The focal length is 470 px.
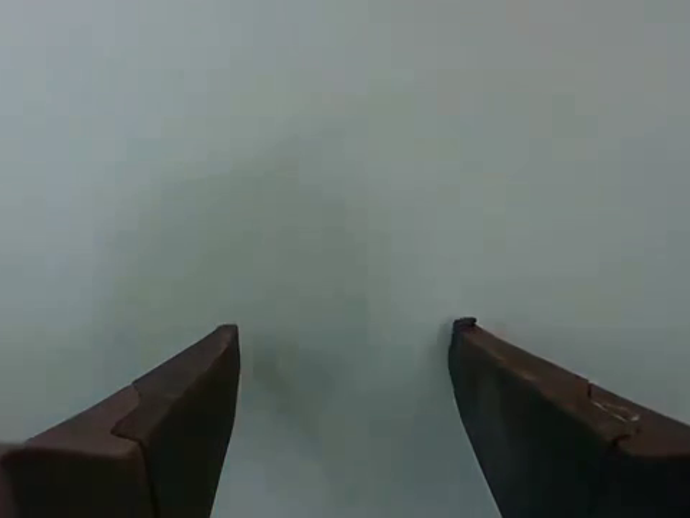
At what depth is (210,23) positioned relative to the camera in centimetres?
11.5

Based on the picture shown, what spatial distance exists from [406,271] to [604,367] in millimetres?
52

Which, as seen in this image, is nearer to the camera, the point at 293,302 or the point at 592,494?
the point at 592,494

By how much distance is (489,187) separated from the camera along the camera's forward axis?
0.381ft

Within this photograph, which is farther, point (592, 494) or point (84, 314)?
point (84, 314)

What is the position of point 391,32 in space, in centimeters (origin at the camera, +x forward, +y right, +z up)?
(11.7, 1.1, 5.6)

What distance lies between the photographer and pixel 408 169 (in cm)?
11.6

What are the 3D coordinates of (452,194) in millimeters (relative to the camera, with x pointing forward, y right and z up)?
(116, 26, 15)

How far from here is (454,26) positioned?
0.118 meters

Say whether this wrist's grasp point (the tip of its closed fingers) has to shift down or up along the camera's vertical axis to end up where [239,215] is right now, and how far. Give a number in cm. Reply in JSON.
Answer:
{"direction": "up", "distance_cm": 3.1}

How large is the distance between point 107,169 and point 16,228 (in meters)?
0.028

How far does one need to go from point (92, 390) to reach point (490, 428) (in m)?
0.092

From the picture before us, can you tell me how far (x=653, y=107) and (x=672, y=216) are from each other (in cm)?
2.7

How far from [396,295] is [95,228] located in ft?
0.252

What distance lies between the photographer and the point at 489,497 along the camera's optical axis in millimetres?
112

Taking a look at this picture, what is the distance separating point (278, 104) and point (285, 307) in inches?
1.98

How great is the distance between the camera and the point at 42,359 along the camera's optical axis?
0.110 m

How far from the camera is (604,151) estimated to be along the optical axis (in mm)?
118

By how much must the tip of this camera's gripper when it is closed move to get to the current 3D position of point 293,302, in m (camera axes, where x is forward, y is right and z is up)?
(0.003, -0.013, 0.010)

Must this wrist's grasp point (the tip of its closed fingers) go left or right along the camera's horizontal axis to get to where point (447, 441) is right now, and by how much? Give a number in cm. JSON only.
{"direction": "right", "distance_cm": 2.4}

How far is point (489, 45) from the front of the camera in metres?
0.118

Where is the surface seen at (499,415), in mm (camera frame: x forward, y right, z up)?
(85, 27, -28)

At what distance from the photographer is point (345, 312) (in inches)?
4.47

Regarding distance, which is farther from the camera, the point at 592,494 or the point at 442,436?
the point at 442,436

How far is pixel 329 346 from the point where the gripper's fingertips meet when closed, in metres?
0.005
